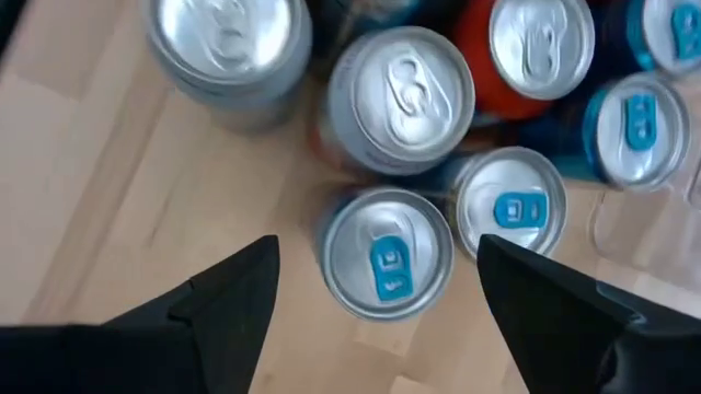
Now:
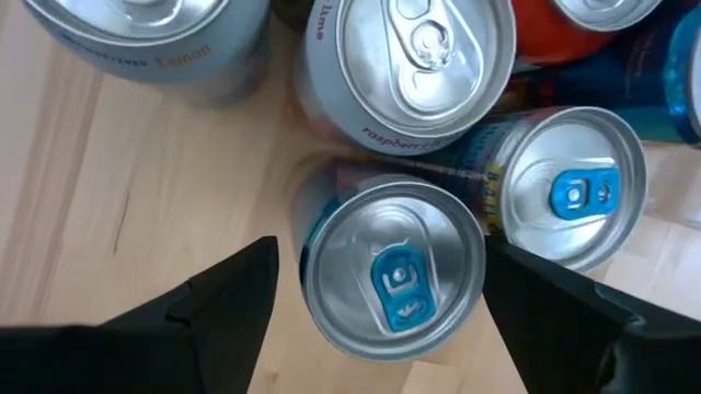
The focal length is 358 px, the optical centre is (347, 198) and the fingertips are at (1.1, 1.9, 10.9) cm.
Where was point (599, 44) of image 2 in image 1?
[540, 110]
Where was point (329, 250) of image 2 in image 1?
[340, 236]
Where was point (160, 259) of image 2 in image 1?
[186, 254]
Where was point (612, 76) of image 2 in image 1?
[551, 134]
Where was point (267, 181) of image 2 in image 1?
[282, 197]
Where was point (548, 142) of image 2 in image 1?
[492, 171]
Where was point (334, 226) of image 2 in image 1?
[345, 219]
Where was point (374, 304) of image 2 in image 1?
[369, 278]
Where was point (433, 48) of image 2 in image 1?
[416, 100]
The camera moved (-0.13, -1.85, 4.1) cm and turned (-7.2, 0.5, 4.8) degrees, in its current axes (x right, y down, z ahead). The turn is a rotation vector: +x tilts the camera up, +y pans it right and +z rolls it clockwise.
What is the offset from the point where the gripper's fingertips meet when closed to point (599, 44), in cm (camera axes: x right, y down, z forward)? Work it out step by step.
In image 1: (540, 110)
Lens distortion: small
With the camera's turn undone = (540, 110) rotated by (7.2, -0.5, -4.8) degrees = (534, 44)
Disparity in x = 534 − 599 = -65 px
Pixels from centre = 534 − 347 = 187 px
Depth = (focal length × move right − pixels from centre × move ahead) ÷ disparity = (358 × (-0.13) − 187 × 4.1) ÷ (-65) = (-46.54 − 766.7) ÷ (-65) = -813.24 ÷ (-65) = 12.5 cm
Right of the camera ≈ 9.0 cm
Down from the camera ≈ -5.5 cm
From the fingertips = (right, down, depth) − fingertips = (9.0, -5.5, 12.5) − (1.1, 1.9, 10.9) = (7.9, -7.4, 1.6) cm
If I closed now, would that point be between the fingertips? no
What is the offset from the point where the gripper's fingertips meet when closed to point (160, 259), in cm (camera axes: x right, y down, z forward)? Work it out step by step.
In image 1: (186, 254)
Lens distortion: small
With the camera's turn undone = (186, 254) rotated by (7.2, -0.5, -4.8) degrees = (188, 222)
Disparity in y = 222 − 259 = -37 px
Pixels from centre = 222 − 198 = 24 px
Depth = (focal length × move down − pixels from centre × move ahead) ÷ disparity = (358 × (-1.85) − 24 × 4.1) ÷ (-37) = (-662.3 − 98.4) ÷ (-37) = -760.7 ÷ (-37) = 20.6 cm
Right of the camera = (x − centre x) × depth ÷ focal length = (160 − 347) × 20.6 ÷ 358 = -10.8 cm
Down from the camera = (y − centre y) × depth ÷ focal length = (259 − 198) × 20.6 ÷ 358 = 3.5 cm
From the fingertips = (right, down, depth) − fingertips = (-10.8, 3.5, 20.6) − (1.1, 1.9, 10.9) = (-11.9, 1.6, 9.7) cm
If I closed now, would that point be between the fingertips? no
